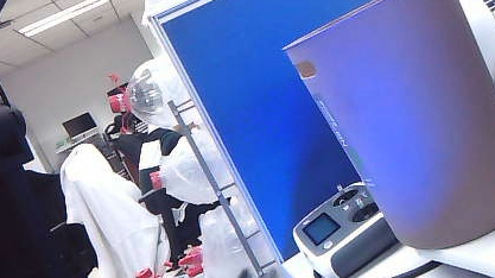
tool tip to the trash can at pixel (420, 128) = 17 inches
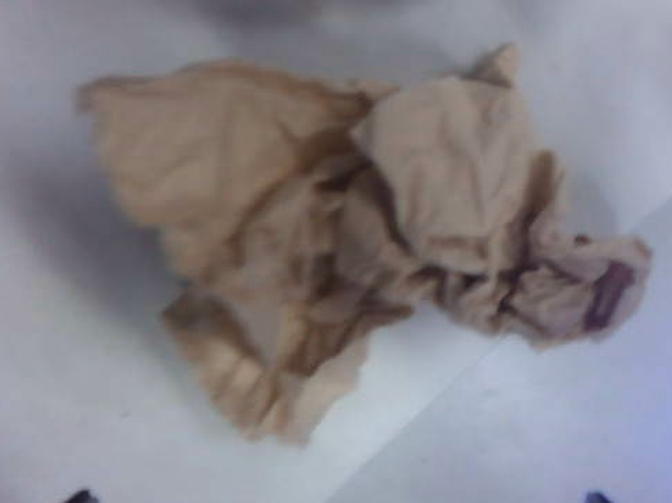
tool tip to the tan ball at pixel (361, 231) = 2 inches
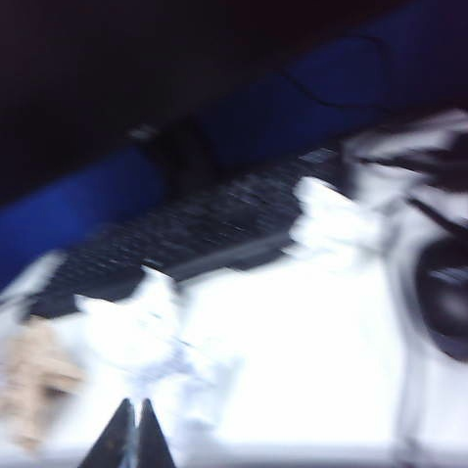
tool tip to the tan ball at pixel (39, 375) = 12 inches
